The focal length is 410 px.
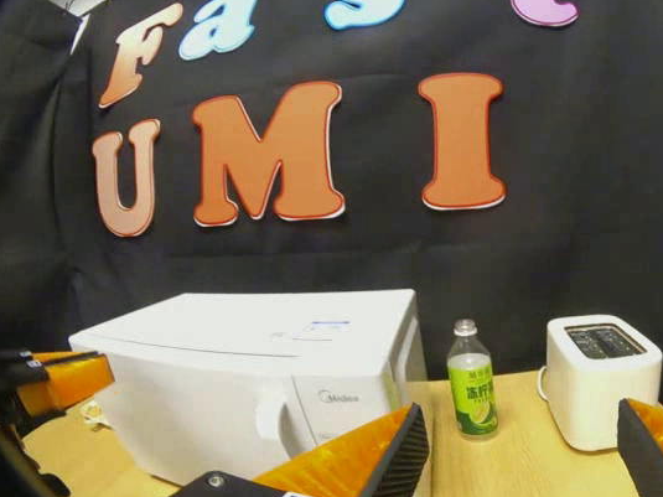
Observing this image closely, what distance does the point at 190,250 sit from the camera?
2.884 ft

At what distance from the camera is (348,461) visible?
114 millimetres

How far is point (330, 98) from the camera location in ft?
2.520

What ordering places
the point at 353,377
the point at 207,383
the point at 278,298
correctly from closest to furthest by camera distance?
the point at 353,377
the point at 207,383
the point at 278,298

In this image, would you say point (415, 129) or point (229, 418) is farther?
point (415, 129)

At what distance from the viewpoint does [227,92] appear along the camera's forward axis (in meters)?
0.830

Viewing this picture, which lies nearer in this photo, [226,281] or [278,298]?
[278,298]

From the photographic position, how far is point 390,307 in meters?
0.473

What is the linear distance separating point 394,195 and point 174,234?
52.4 centimetres

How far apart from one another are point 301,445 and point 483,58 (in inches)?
31.27

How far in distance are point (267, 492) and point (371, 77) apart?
0.801m

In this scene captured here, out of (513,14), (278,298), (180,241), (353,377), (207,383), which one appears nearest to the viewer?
(353,377)

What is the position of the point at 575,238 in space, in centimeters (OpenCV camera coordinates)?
(46.6, -2.0, 65.7)

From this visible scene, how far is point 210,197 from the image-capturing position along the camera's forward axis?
0.853 meters

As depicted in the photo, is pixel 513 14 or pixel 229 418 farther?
pixel 513 14

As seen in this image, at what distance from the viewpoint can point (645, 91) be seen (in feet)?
1.926

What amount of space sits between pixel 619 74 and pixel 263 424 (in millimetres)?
928

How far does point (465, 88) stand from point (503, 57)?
117 mm

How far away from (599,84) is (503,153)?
0.932 feet

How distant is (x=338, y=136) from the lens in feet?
2.517

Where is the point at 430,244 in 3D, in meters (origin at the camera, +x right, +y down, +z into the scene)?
(0.188, -0.008, 0.735)

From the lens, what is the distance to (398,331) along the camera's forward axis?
38.7 cm

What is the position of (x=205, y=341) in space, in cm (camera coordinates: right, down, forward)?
(-14.5, 10.7, 40.5)
